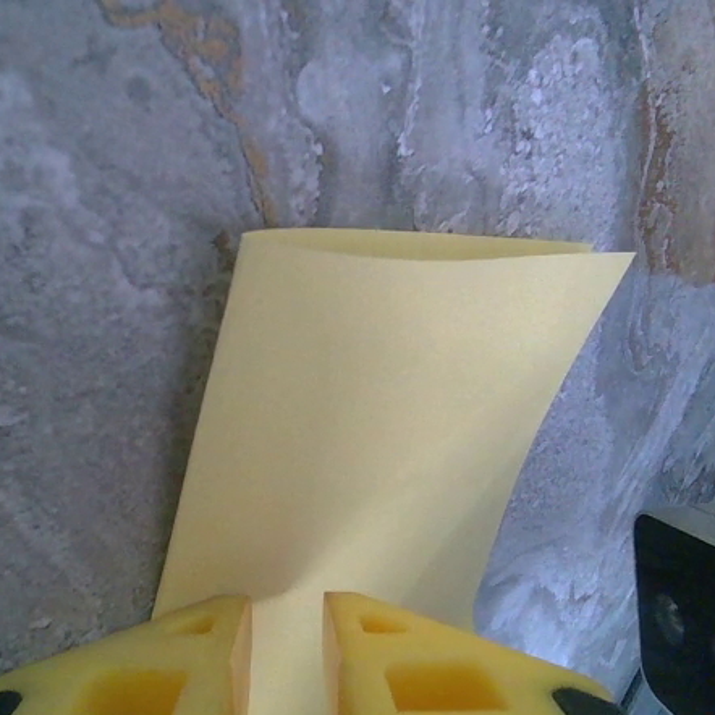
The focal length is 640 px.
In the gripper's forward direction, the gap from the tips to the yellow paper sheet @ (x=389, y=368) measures 13 millimeters.
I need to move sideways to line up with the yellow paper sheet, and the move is 15 millimeters right.
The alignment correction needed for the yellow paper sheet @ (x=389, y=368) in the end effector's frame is 15 millimeters right and 36 millimeters up.
